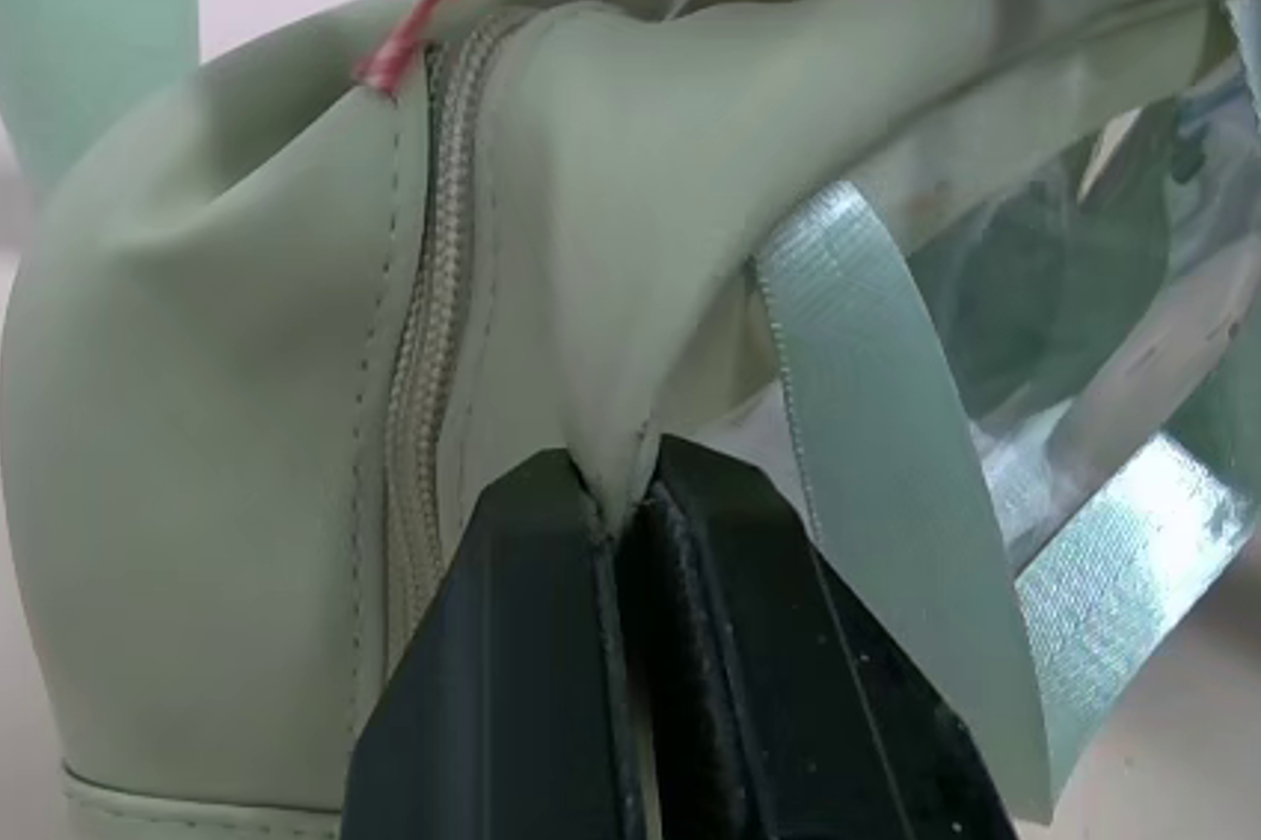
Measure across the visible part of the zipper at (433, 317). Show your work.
True span ≈ 6.2 cm
Edge pixels: (385, 626), (479, 25)
Span in pixels = √((479 - 385)² + (626 - 25)²) = 608 px
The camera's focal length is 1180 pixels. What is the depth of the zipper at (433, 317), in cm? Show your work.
Depth = focal length × true span / span in pixels = 1180 × 6.2 / 608 = 12.0 cm
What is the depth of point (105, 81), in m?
0.347
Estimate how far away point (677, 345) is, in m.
0.094
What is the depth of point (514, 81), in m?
0.112
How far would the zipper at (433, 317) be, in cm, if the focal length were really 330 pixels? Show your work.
Depth = focal length × true span / span in pixels = 330 × 6.2 / 608 = 3.4 cm
